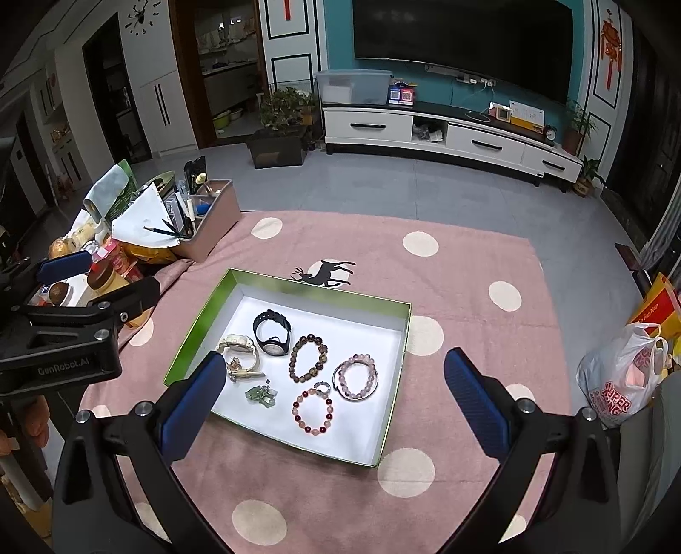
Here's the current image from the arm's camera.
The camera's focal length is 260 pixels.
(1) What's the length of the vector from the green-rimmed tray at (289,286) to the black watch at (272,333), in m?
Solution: 0.08
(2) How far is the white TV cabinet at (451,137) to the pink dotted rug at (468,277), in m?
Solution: 1.48
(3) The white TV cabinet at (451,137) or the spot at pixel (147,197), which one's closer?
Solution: spot at pixel (147,197)
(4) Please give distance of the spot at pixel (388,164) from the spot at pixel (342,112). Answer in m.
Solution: 0.48
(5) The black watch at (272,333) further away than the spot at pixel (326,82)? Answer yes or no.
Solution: no
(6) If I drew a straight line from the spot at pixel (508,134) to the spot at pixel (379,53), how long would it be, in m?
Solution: 1.05
